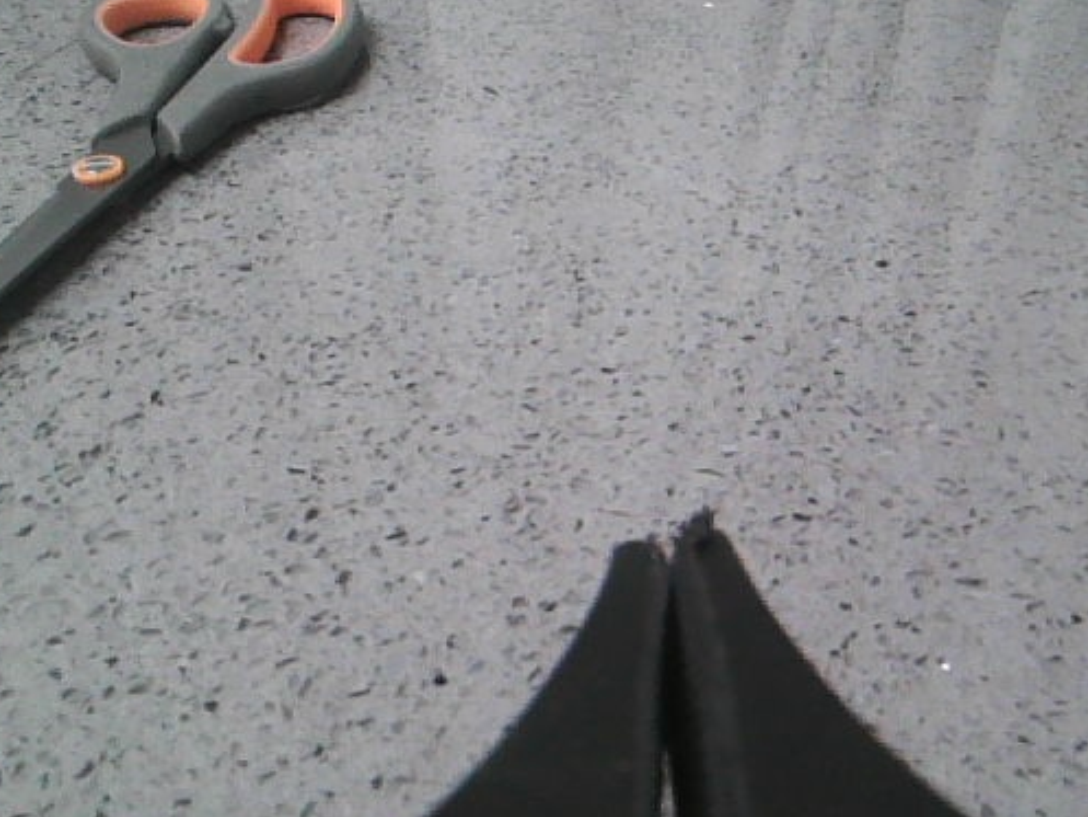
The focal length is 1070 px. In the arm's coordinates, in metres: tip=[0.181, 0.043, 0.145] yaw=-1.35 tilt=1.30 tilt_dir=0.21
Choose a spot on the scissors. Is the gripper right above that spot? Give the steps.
Scissors: at (189, 86)
Spot straight below the gripper: (678, 810)
Offset right in the picture ~ -0.120 m
Offset up in the picture ~ 0.185 m
Picture right, in the arm's axes = (cos(yaw), sin(yaw)) = (cos(-1.35), sin(-1.35)) = (0.219, -0.976)
Picture up, in the arm's axes = (-sin(yaw), cos(yaw)) = (0.976, 0.219)
Move = offset right * picture right + offset up * picture up = -0.120 * (0.219, -0.976) + 0.185 * (0.976, 0.219) = (0.154, 0.158) m
Target = tip + move = (0.181, 0.043) + (0.154, 0.158) = (0.335, 0.201) m
Length of the move = sqrt(0.154**2 + 0.158**2) = 0.221 m
Lined up (within 0.02 m)? 0.221 >= 0.02, so no
